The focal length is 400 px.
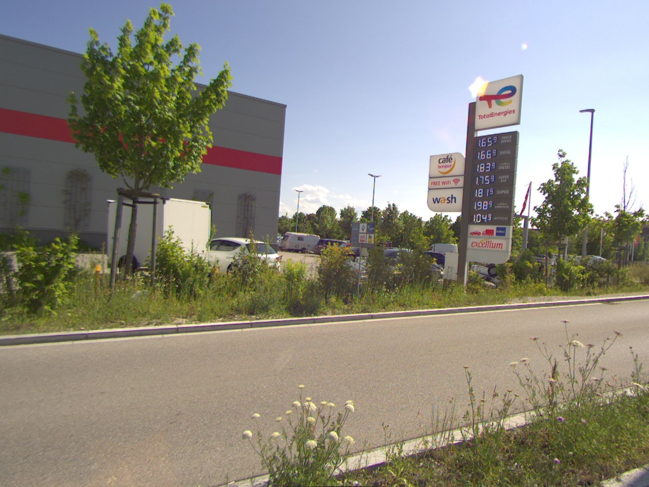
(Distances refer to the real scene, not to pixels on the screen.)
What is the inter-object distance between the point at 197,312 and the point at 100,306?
1.65 meters

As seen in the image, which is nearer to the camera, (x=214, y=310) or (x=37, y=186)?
(x=214, y=310)

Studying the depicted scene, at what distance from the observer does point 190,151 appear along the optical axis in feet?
27.6

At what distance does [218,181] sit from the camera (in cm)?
2280

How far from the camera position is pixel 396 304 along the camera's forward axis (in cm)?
803

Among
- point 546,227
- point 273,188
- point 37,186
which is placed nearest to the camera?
point 546,227

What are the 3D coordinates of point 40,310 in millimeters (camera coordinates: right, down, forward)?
(-4302, 982, 6299)

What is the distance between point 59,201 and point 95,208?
145cm

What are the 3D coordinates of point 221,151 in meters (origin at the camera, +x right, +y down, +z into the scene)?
(-5.75, -4.93, 22.83)

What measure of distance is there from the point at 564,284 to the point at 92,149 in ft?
44.4

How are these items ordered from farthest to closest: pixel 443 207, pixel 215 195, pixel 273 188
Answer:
pixel 273 188 > pixel 215 195 > pixel 443 207

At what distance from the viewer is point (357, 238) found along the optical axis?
8.22 meters

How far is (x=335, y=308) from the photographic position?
24.2 feet

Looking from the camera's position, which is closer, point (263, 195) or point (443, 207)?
point (443, 207)

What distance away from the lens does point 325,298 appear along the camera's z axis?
8.19 metres

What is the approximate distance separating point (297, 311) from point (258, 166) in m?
18.0

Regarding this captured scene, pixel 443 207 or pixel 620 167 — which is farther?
pixel 620 167

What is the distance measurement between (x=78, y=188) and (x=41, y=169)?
1.61 metres

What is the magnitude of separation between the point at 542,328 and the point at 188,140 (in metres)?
7.34

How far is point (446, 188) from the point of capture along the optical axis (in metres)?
12.9

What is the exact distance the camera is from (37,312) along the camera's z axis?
6272 mm

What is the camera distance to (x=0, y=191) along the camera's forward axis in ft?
61.0

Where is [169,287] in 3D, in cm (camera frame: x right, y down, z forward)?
(-334, 91, 881)
